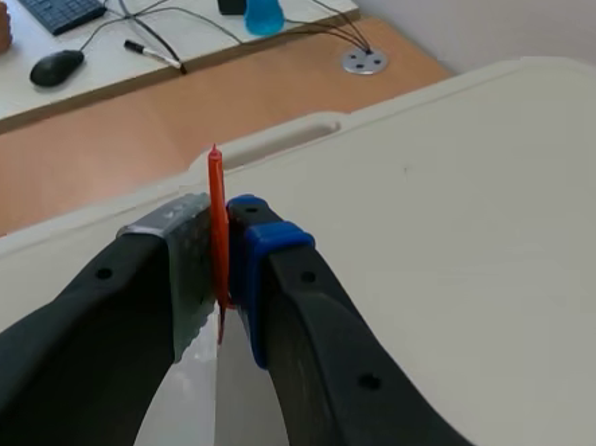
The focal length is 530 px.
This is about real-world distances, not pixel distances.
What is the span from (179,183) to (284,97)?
44.8 centimetres

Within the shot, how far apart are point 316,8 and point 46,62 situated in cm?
47.3

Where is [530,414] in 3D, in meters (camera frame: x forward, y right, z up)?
(0.258, 0.111, -0.091)

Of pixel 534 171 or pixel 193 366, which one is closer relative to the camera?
pixel 193 366

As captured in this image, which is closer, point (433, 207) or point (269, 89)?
point (433, 207)

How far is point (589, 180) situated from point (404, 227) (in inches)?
5.12

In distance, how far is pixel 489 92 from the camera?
0.42 meters

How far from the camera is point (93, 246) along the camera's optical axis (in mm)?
336

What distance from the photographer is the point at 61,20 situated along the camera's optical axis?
94.6 cm

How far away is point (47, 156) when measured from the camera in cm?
72.7

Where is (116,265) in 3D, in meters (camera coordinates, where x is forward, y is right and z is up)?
(0.092, -0.032, -0.007)

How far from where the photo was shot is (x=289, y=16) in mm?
921

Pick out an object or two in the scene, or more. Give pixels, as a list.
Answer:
- thin orange handle (215, 222)

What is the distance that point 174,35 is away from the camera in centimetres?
90.5

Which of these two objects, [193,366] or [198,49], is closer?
[193,366]

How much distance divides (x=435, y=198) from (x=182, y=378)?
0.20 meters

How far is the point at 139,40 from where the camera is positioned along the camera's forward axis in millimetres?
899

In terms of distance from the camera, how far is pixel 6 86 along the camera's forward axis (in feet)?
2.75
